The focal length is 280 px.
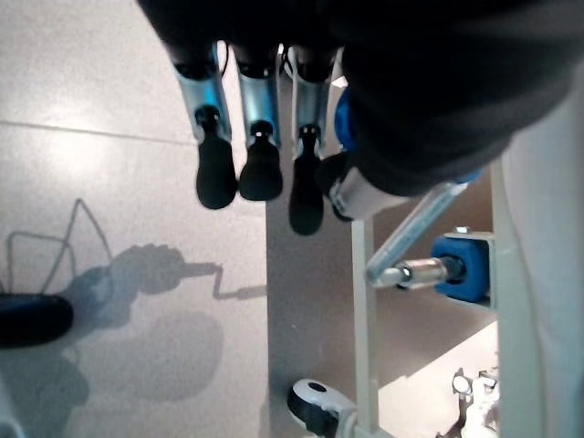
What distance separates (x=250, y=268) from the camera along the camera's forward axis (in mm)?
598

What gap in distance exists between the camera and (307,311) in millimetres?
684

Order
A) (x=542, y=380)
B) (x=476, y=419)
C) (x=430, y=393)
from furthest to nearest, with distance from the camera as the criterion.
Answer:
(x=476, y=419) → (x=430, y=393) → (x=542, y=380)

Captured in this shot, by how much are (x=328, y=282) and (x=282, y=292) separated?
14.1 cm

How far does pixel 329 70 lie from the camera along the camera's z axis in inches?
4.72

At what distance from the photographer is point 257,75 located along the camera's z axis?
118 mm

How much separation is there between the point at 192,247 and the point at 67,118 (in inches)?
10.55

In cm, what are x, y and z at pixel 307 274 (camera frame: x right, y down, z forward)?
(2.2, 9.7, 68.8)

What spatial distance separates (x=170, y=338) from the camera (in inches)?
19.68

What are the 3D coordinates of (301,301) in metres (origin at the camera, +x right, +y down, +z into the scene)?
(0.008, 0.160, 0.675)

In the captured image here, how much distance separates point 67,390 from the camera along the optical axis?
41.5 centimetres

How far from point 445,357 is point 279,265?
2.951 feet

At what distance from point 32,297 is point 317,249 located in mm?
523

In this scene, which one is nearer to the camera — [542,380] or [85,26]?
[542,380]

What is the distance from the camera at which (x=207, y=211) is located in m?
0.548

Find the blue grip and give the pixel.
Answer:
[340, 116]

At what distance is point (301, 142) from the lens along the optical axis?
133 millimetres
